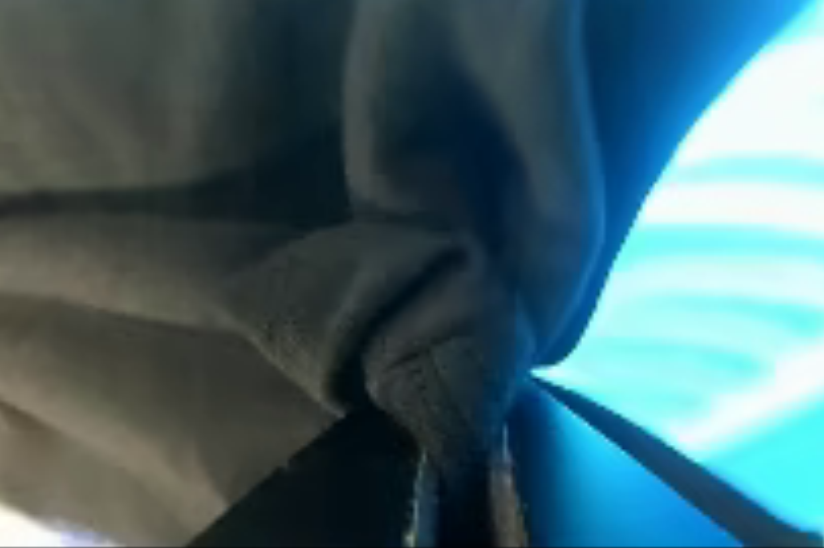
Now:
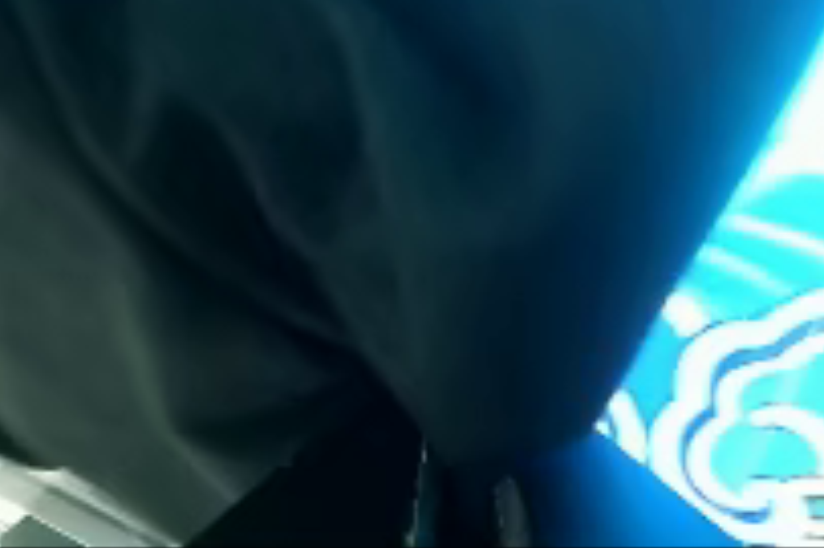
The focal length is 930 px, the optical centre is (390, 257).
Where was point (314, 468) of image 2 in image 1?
on the gripper
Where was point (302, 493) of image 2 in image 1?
on the gripper
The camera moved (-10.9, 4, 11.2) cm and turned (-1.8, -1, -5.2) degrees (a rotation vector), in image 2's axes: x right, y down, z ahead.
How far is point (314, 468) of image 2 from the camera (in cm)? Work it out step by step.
In image 1: it moves with the camera, so can't triangulate
Depth: about 12.2 cm
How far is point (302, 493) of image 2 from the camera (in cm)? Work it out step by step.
In image 1: it moves with the camera, so can't triangulate
Depth: about 11.5 cm
